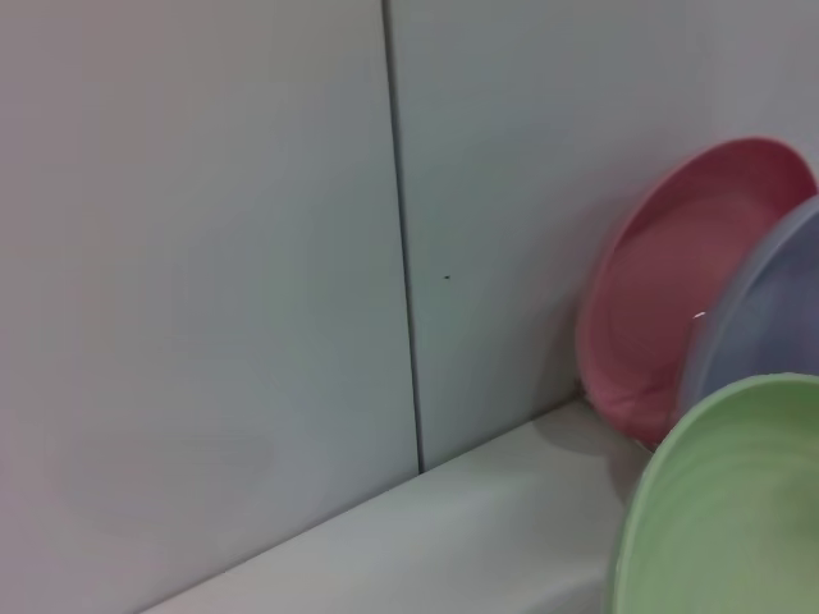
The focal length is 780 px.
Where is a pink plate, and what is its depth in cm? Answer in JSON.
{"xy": [677, 283], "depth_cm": 49.2}
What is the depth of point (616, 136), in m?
0.464
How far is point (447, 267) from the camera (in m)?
0.438
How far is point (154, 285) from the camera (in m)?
0.348
